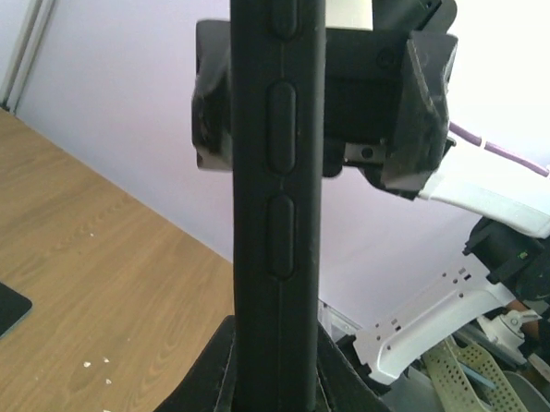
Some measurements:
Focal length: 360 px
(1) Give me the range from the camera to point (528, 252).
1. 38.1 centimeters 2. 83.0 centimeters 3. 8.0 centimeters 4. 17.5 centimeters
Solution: 1
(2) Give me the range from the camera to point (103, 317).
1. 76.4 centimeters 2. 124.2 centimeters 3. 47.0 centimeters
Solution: 3
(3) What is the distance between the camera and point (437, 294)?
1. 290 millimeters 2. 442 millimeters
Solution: 2
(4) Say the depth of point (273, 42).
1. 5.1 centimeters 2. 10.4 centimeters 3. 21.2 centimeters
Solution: 1
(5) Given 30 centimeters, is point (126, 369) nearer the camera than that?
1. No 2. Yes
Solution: 1
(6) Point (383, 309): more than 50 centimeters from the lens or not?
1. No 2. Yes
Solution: 2
